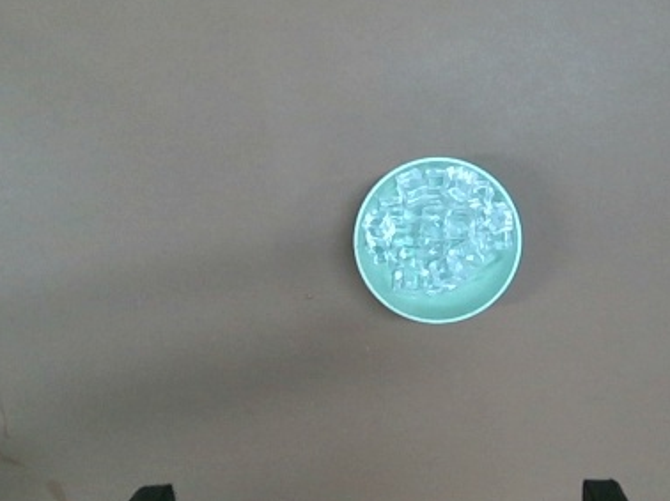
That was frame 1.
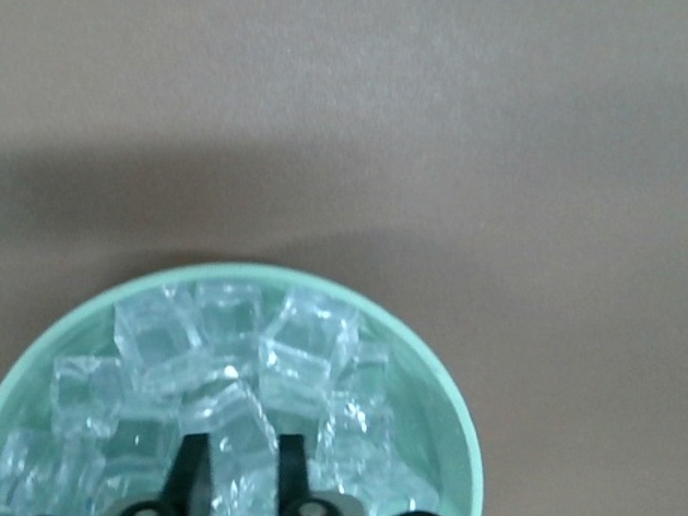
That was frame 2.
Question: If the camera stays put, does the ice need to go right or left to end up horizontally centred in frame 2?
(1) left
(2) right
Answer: (2)

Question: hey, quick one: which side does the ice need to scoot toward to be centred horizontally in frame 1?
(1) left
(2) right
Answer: (1)

